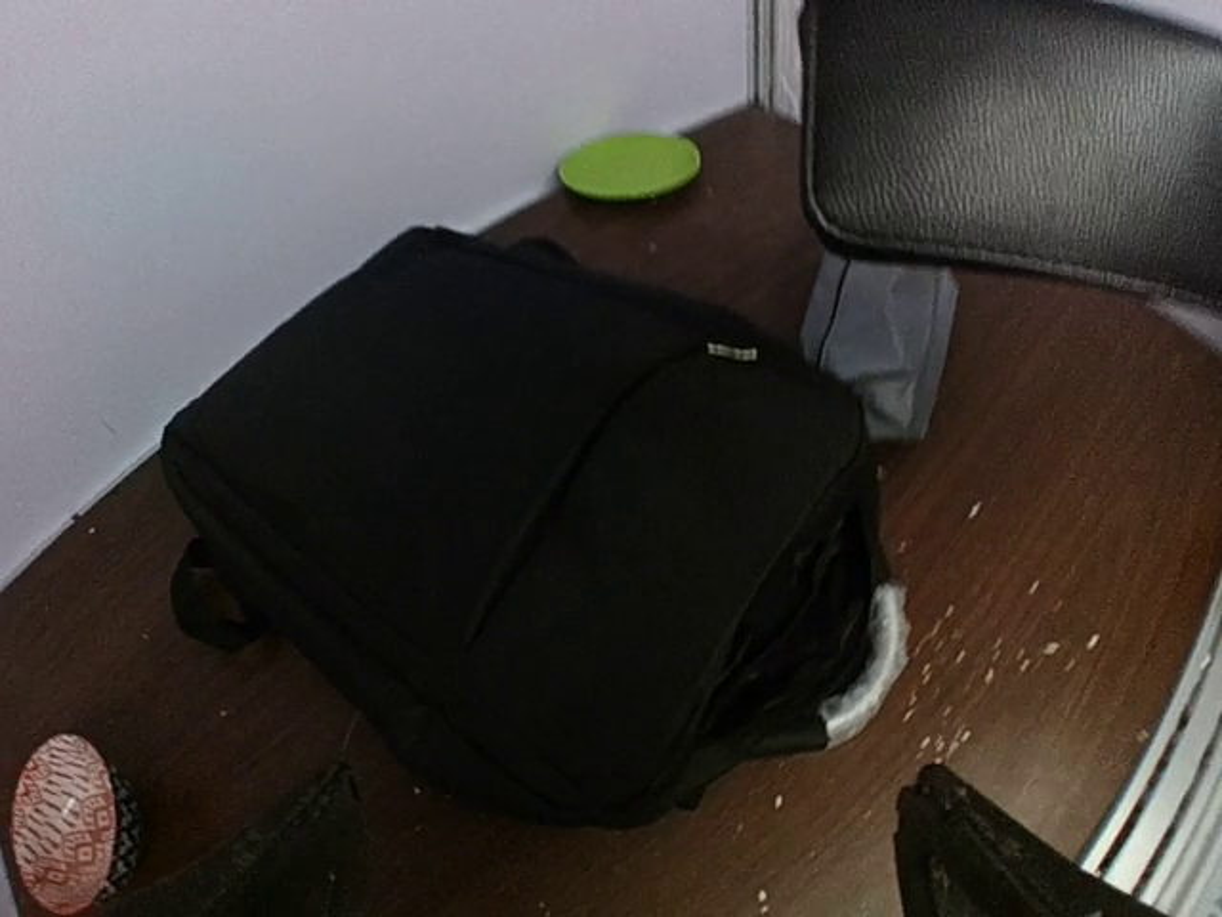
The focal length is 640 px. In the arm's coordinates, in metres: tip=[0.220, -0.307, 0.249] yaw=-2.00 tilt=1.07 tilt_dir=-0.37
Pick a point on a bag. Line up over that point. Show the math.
Bag: pixel (548, 507)
Going straight down, the gripper lands at: (682, 868)
Error right in the image ≈ -0.052 m
Error up in the image ≈ 0.148 m
Image right, in the arm's axes = (cos(yaw), sin(yaw)) = (cos(-2.00), sin(-2.00)) = (-0.416, -0.909)
Image up, in the arm's axes = (-sin(yaw), cos(yaw)) = (0.909, -0.416)
Move = error right × image right + error up × image up = -0.052 × (-0.416, -0.909) + 0.148 × (0.909, -0.416) = (0.156, -0.014) m
Target = tip + move = (0.220, -0.307) + (0.156, -0.014) = (0.376, -0.321) m
Distance to move = √(0.156² + (-0.014)²) = 0.157 m
Lined up before the move (within 0.02 m)? 0.157 ≥ 0.02, so no
